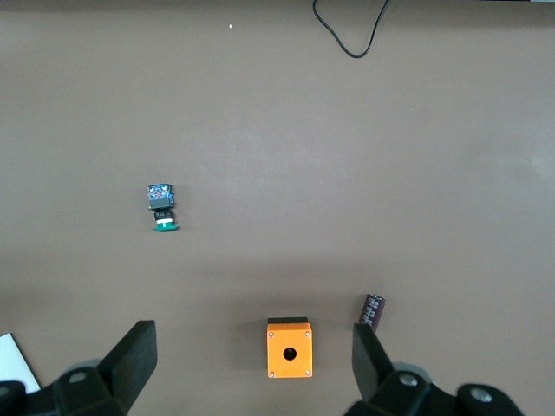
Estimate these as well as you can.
The spot at pixel (375, 318) appears at a camera distance of 57.5 centimetres.
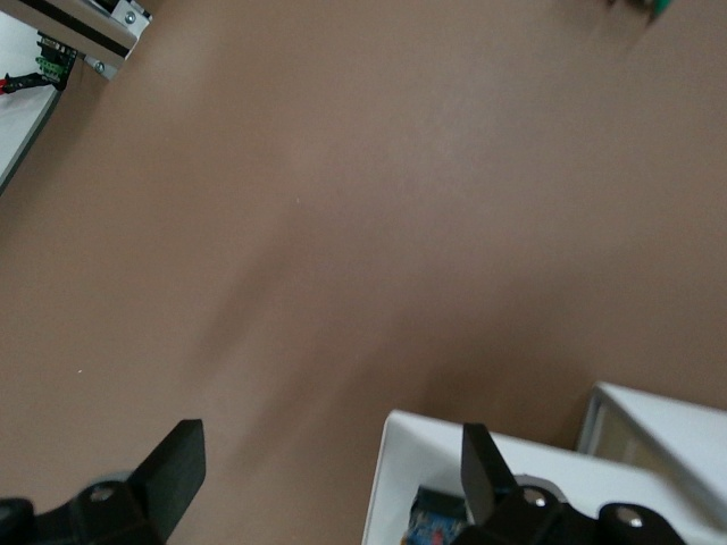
The spot at pixel (184, 486) appears at a camera distance of 13.4 centimetres.
